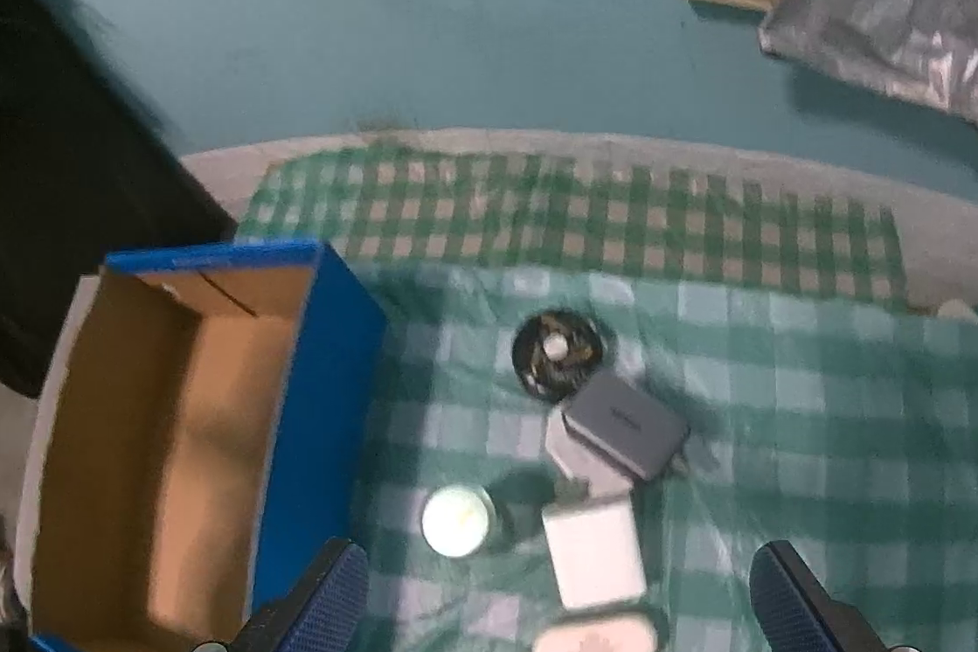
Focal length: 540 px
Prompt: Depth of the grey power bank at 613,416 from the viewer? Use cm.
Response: about 29.3 cm

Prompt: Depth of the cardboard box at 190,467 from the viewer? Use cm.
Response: about 36.3 cm

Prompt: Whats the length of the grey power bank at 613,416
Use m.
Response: about 0.063 m

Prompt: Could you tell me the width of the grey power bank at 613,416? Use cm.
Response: about 4.2 cm

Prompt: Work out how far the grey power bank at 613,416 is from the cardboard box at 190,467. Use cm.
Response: about 34.1 cm

